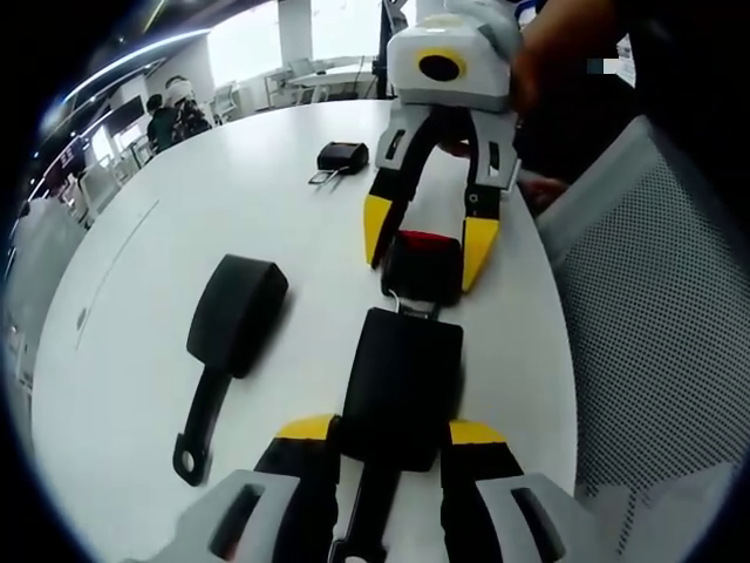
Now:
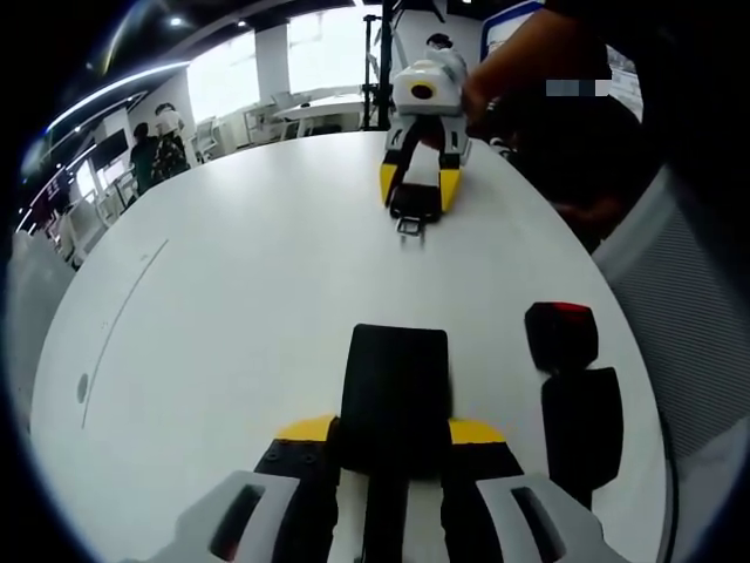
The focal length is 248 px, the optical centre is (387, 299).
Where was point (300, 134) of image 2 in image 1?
[315, 100]
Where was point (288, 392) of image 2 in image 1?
[195, 297]
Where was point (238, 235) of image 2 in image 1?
[207, 190]
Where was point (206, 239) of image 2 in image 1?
[186, 194]
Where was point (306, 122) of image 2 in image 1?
[321, 89]
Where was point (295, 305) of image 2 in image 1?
[220, 239]
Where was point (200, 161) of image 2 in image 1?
[218, 123]
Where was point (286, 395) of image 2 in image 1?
[193, 300]
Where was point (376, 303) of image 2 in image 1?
[271, 237]
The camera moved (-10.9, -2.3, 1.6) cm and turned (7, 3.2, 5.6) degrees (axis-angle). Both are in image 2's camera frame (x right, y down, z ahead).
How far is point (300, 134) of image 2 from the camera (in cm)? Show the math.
Match in image 1: (315, 100)
Lens distortion: too large to triangulate
Depth ≈ 149.8 cm
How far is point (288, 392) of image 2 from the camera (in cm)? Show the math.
Match in image 1: (195, 297)
Lens distortion: too large to triangulate
Depth ≈ 13.6 cm
